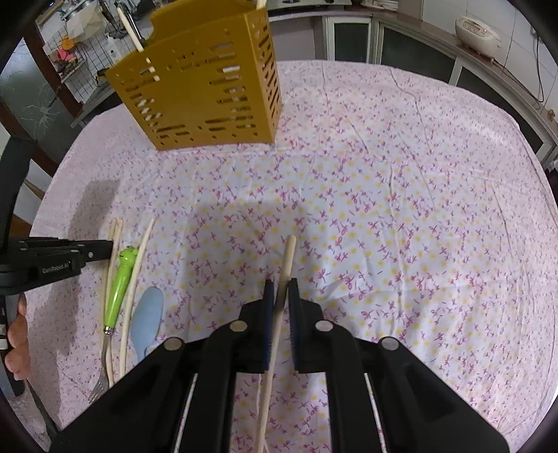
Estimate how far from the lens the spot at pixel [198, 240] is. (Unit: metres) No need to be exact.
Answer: It's 0.17 m away.
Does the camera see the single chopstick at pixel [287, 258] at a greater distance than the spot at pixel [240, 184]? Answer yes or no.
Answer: no
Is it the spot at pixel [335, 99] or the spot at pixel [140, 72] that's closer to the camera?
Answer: That would be the spot at pixel [140, 72].
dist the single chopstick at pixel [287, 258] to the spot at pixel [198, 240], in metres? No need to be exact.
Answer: ~0.08 m
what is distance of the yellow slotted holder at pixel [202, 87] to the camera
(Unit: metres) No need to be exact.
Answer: That's 0.14 m.
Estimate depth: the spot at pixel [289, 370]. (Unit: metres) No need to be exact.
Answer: It's 0.12 m away.
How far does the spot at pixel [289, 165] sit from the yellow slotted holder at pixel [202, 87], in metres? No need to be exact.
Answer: 0.11 m or so.
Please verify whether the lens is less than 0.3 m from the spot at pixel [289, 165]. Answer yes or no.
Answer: yes
